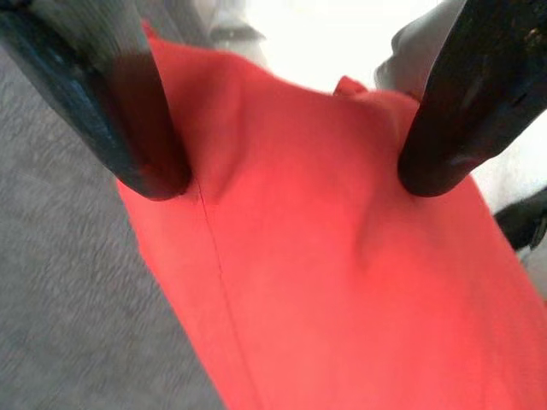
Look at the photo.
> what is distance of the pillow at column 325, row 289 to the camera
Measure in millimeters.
93mm
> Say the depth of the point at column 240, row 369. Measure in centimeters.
10.2cm
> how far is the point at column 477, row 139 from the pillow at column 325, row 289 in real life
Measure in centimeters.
5.2cm
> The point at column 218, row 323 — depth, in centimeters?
10.0cm
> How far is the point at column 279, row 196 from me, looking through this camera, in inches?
3.5in
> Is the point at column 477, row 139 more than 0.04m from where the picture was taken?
yes
